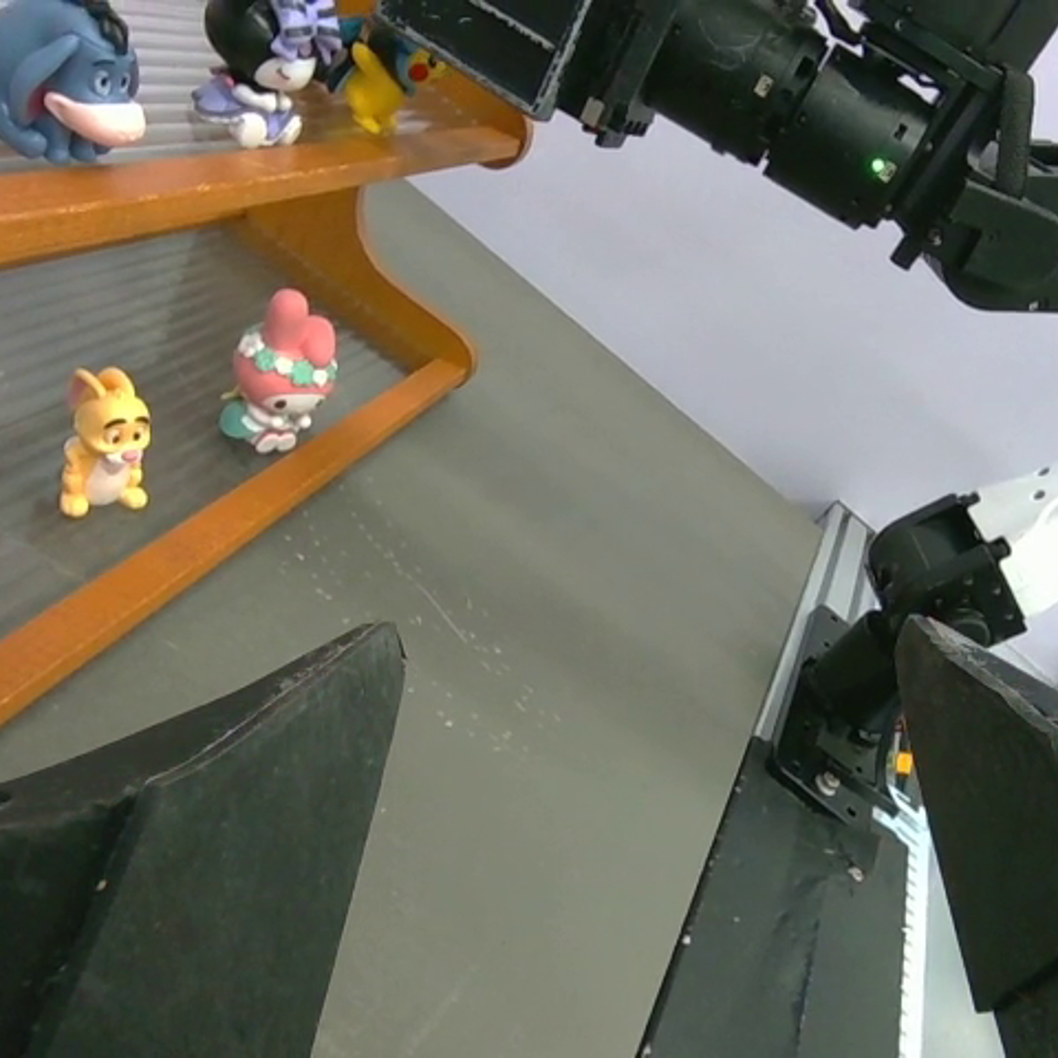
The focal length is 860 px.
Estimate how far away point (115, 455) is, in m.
0.309
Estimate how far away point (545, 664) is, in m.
0.437
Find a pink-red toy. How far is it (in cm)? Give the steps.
Pixel: (283, 364)
Opposite edges: (240, 439), (317, 315)
Size in the image = √((317 - 240)² + (439 - 315)²) = 146 px
Physical size ≈ 6.8 cm
Depth = focal length × physical size / size in the image = 860 × 6.8 / 146 = 40.1 cm
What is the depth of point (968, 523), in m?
0.487
